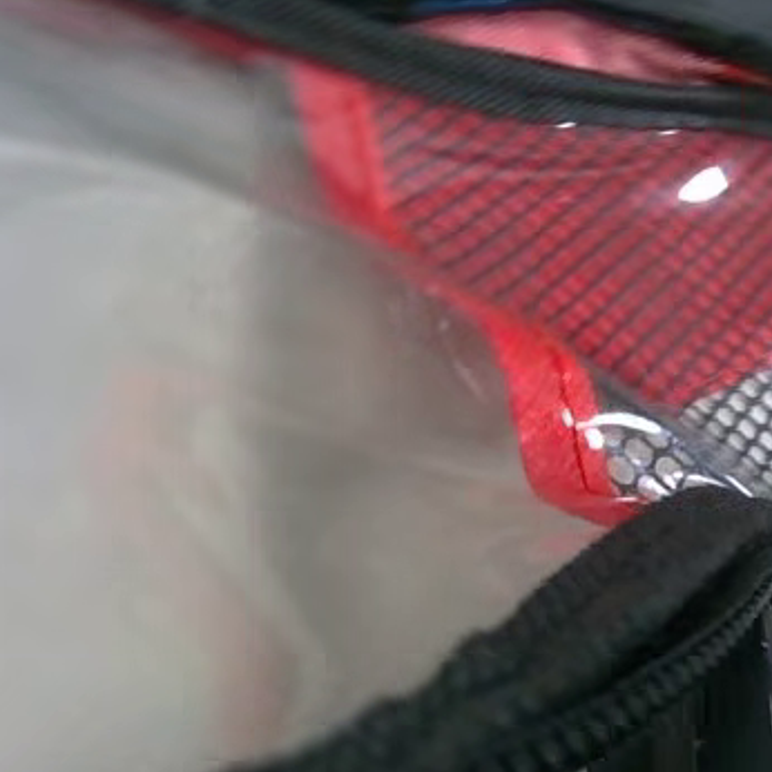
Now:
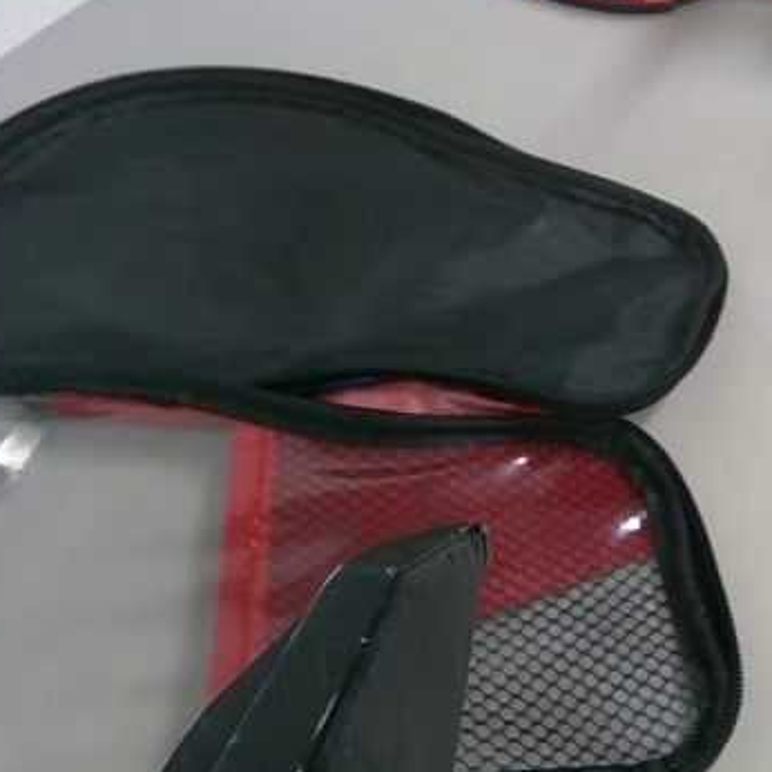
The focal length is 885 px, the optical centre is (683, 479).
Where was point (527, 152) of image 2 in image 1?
out of view
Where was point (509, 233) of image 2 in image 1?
out of view
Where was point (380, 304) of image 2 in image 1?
out of view
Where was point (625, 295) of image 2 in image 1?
out of view
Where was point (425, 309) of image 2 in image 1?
out of view
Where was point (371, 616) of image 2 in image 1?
on the gripper
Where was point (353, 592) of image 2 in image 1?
on the gripper
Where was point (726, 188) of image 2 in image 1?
out of view
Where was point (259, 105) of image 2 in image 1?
out of view
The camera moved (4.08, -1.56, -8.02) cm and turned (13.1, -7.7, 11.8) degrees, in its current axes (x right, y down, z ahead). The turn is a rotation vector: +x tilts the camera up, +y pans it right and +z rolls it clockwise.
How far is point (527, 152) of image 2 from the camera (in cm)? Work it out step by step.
In image 1: out of view, so can't triangulate
Estimated depth ≈ 31.9 cm
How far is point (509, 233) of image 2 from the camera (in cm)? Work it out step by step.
In image 1: out of view, so can't triangulate
Estimated depth ≈ 29.6 cm
